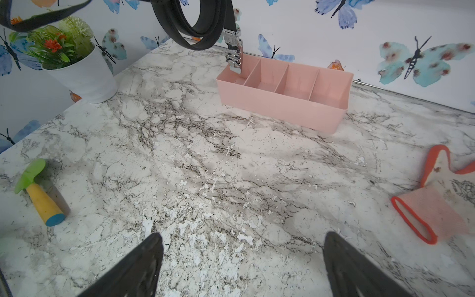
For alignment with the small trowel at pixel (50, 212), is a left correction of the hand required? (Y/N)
Y
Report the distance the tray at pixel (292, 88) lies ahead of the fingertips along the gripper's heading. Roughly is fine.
15 in
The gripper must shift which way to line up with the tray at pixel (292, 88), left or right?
Right
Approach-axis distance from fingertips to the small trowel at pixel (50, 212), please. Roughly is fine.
6 in
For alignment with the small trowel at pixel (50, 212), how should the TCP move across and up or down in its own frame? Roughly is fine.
13 in left and 6 in down
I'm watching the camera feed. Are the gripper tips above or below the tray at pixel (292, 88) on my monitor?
Below
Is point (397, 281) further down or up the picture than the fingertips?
Down
